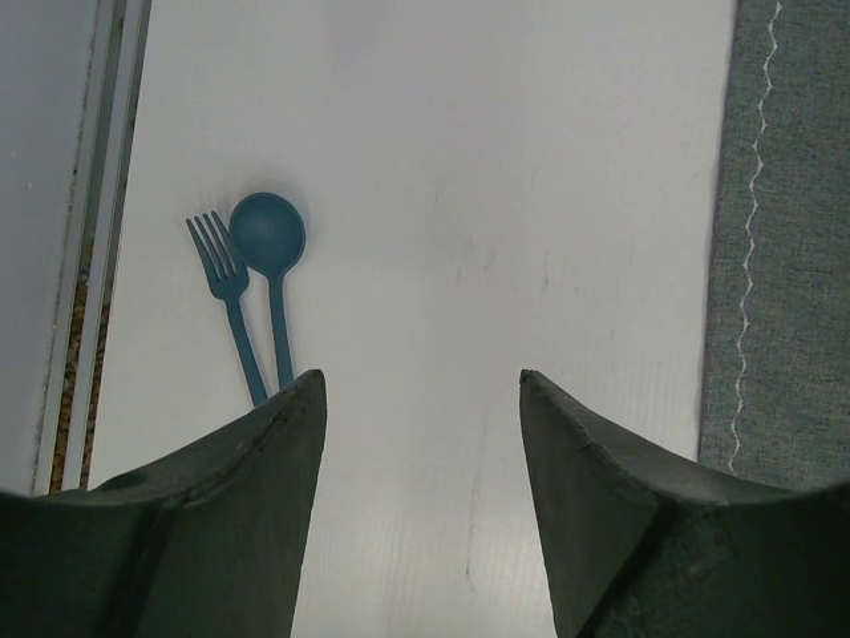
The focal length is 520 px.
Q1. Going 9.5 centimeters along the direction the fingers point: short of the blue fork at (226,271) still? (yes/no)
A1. yes

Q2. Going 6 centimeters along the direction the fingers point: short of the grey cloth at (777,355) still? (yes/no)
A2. yes

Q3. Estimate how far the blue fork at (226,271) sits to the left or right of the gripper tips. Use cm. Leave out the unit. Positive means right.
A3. -11.2

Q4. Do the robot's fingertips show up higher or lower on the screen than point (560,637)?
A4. higher

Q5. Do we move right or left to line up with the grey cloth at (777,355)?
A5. right

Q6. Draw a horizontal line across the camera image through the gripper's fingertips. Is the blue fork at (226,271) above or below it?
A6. above

